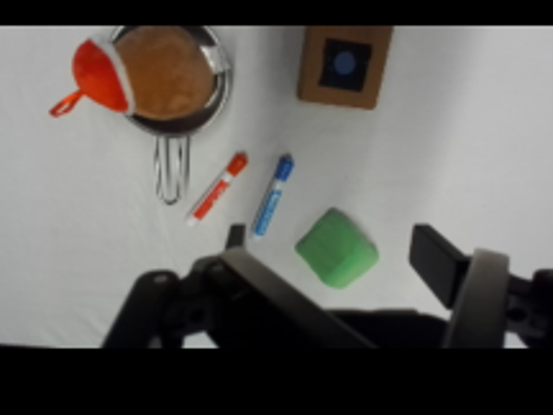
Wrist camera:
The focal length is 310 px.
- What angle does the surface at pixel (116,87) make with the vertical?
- around 83 deg
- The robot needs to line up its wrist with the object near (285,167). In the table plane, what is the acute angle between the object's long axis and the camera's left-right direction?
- around 68 deg
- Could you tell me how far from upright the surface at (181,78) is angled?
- around 55 deg
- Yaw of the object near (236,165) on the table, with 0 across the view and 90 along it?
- around 51 deg
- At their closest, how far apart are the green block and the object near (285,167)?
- around 4.7 centimetres
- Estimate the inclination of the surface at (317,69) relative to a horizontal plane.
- around 2 deg
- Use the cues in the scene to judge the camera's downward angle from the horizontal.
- around 68 deg
